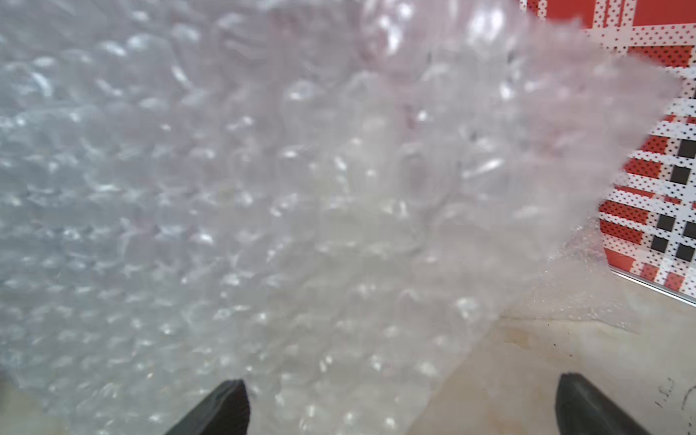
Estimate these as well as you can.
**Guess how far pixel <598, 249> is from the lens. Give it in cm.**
45.5cm

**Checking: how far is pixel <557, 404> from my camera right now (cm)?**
8.7cm

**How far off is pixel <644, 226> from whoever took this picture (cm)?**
43.1cm

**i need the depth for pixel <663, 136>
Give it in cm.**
37.9cm

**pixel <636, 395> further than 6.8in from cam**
yes

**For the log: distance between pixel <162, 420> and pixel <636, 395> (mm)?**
396mm

